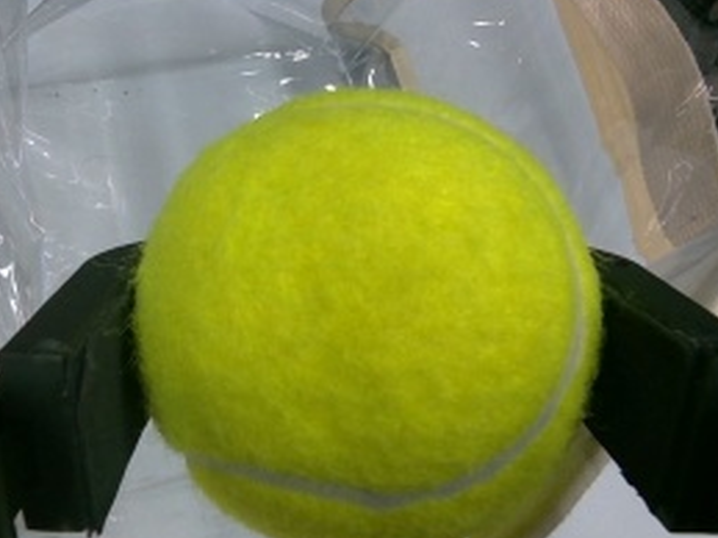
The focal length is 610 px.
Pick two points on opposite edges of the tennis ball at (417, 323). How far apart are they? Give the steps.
Actual size ≈ 6.0 cm
Edges: (137, 323), (597, 323)
Size in pixels = 597 - 137 = 460 px
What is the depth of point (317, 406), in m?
0.07
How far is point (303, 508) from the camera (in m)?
0.07
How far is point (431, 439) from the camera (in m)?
0.07
